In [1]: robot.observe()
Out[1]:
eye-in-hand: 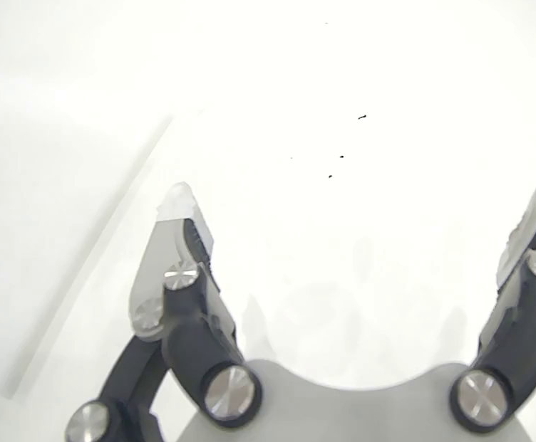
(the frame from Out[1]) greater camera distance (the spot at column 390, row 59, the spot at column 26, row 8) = The spot at column 26, row 8
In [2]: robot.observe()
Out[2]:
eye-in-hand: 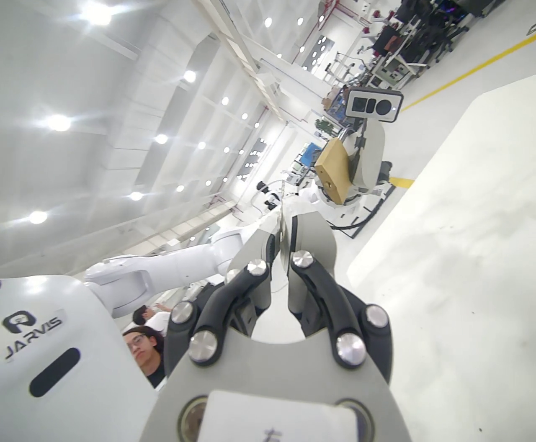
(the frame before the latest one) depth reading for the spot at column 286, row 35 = 32.4 cm
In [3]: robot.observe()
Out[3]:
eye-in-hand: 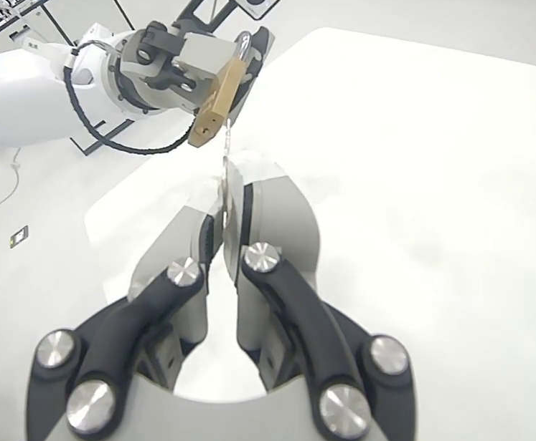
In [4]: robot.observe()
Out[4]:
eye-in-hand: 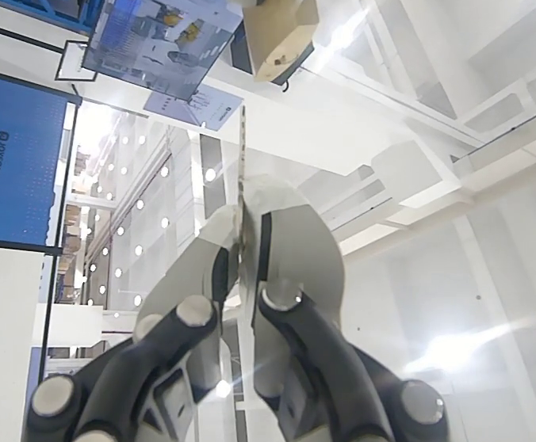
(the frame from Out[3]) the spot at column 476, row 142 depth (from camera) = 40.4 cm
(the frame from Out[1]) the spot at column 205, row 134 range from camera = 27.6 cm
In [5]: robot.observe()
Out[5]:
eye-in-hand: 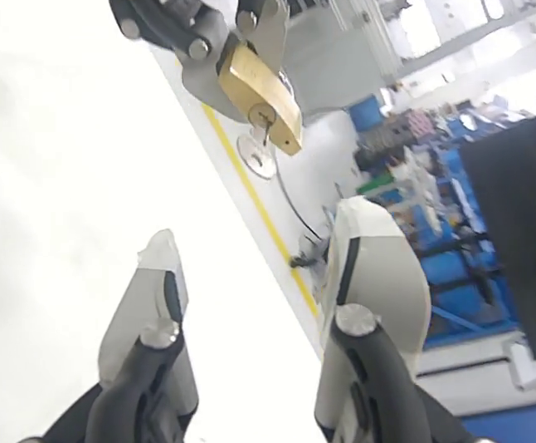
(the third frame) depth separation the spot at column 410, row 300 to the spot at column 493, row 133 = 6.7 cm
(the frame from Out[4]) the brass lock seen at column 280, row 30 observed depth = 11.6 cm
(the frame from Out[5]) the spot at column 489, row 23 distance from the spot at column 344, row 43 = 85.5 cm
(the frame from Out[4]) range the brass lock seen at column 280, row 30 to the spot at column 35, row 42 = 306.8 cm
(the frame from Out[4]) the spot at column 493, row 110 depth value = 412.4 cm
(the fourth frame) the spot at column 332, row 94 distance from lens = 343.1 cm
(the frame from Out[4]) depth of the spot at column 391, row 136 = 395.2 cm
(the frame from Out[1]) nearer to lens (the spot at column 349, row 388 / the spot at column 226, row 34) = The spot at column 349, row 388
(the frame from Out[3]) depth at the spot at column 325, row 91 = 54.9 cm
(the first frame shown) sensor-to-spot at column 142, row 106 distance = 29.4 cm
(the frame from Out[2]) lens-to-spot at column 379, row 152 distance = 18.3 cm
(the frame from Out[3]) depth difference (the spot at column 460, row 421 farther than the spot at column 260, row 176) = 17.1 cm
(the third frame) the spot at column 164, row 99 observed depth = 25.4 cm
